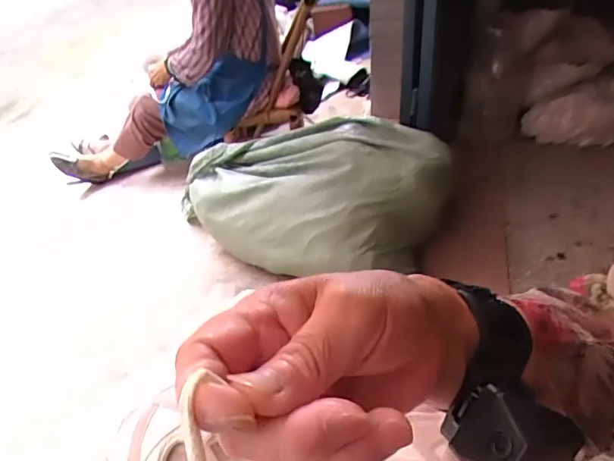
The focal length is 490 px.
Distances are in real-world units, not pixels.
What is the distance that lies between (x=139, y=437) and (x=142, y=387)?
2.324 ft

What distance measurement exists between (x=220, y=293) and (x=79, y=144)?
1089mm

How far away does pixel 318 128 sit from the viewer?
1.309 metres

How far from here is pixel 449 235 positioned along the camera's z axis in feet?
4.724

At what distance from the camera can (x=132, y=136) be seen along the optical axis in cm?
182.1

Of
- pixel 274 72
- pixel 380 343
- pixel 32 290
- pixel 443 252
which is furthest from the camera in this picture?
pixel 32 290

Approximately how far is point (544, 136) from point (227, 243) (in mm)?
1274

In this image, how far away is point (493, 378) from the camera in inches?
9.21

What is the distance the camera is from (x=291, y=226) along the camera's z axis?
122.6cm

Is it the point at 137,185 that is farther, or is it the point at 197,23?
the point at 137,185

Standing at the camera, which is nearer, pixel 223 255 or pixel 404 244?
pixel 404 244

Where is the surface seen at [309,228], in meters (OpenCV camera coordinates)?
(0.006, -0.005, 1.203)

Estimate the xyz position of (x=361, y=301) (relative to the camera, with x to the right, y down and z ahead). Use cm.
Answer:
(1.9, 2.5, 17.4)

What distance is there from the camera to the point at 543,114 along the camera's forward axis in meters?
1.870

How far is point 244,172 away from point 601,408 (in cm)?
121.8

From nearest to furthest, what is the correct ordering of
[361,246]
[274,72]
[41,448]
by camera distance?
[41,448], [361,246], [274,72]

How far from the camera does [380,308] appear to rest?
17.5 centimetres

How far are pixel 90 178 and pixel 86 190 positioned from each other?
62 mm

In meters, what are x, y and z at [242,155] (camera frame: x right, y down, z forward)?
(-0.189, -0.220, 1.454)

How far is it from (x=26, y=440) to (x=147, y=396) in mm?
255

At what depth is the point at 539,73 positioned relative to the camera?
2.073 metres

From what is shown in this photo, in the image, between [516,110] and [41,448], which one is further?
[516,110]

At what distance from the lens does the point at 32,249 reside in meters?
1.988
